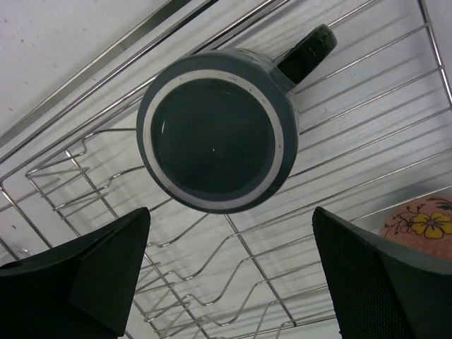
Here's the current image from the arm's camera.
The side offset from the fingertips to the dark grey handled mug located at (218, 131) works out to 0.2 in left.
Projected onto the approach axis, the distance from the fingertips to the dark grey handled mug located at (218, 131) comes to 0.8 in.
